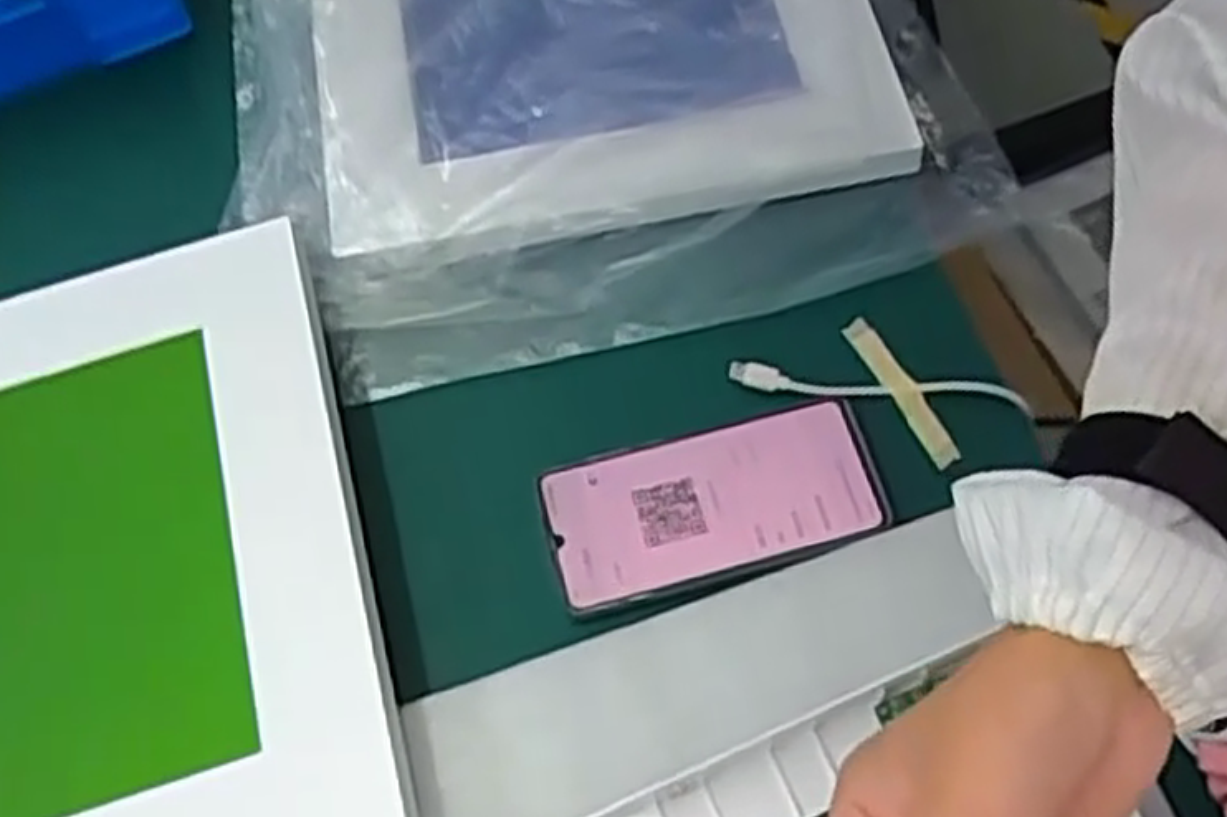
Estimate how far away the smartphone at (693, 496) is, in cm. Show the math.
Opposite edges: (554, 550), (870, 465)
Physical size parallel to the image plane ≈ 14.6 cm
Size in the image = √((870 − 554)² + (550 − 465)²) = 327 px
Focal length ≈ 1230 px
Distance = focal length × physical size / size in the image = 1230 × 14.6 / 327 = 54.9 cm
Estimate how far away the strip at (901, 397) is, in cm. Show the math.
Opposite edges: (853, 320), (954, 464)
Physical size parallel to the image plane ≈ 8.3 cm
Size in the image = √((954 − 853)² + (464 − 320)²) = 176 px
Distance = focal length × physical size / size in the image = 1230 × 8.3 / 176 = 58.0 cm
